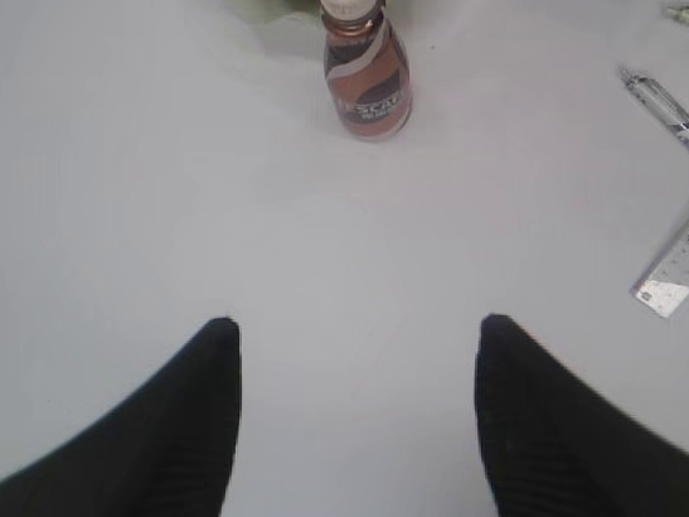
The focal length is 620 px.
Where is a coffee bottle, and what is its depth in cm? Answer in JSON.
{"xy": [365, 57], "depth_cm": 37.3}
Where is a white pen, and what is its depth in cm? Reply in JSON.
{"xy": [643, 86], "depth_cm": 45.2}
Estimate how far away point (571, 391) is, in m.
0.089
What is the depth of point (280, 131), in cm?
49.2
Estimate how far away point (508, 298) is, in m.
0.432
